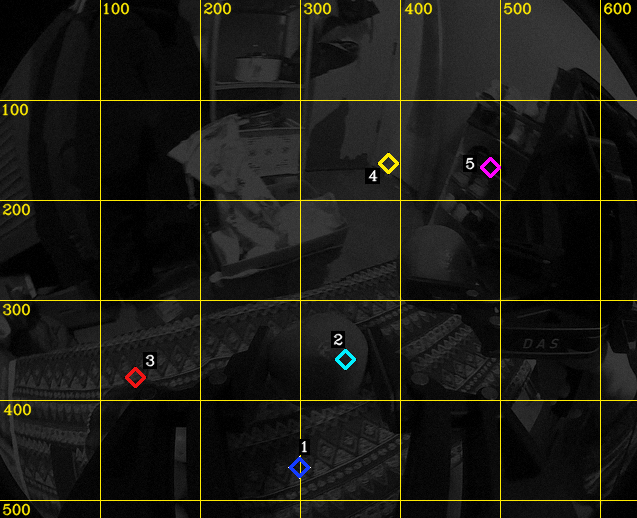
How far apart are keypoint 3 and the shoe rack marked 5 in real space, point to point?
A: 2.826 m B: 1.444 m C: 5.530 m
B
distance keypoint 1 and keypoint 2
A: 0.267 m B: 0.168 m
A
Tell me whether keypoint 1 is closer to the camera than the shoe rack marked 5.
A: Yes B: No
A
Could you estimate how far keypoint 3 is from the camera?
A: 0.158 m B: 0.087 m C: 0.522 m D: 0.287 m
D
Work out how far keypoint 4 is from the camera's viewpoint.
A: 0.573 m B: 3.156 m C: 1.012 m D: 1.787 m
D
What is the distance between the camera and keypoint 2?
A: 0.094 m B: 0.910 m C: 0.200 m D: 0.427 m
A
